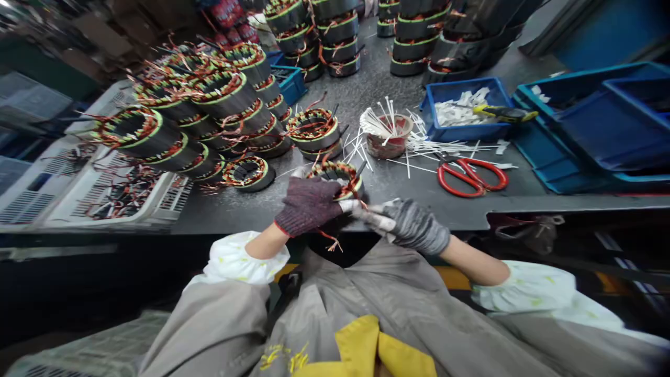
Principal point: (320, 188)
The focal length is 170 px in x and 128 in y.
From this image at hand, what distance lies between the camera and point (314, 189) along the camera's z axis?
0.807ft

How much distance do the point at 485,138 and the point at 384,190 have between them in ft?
0.898

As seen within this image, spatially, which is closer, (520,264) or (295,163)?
(520,264)

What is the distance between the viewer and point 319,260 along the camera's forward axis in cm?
48.5

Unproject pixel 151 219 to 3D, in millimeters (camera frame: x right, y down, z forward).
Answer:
(-522, 127, 512)

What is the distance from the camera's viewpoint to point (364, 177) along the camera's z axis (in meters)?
0.394

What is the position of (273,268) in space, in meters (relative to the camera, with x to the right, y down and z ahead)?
(-0.077, 0.171, 0.269)

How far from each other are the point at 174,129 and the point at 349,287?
54.0 cm

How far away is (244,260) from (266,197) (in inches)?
8.26

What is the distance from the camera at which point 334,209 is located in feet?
0.862

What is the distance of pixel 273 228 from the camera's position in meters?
0.257

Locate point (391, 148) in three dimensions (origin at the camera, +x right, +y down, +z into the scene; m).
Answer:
(0.155, -0.117, 0.365)

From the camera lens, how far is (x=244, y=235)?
1.034 ft

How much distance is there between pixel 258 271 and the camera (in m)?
0.250

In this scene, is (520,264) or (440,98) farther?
(440,98)

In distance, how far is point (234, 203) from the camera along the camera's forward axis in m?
0.438

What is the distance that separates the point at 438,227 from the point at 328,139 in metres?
0.306

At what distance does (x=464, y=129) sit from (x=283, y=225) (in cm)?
44.6

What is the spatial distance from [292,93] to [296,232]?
0.612 meters

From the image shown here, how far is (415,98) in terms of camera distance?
488 mm
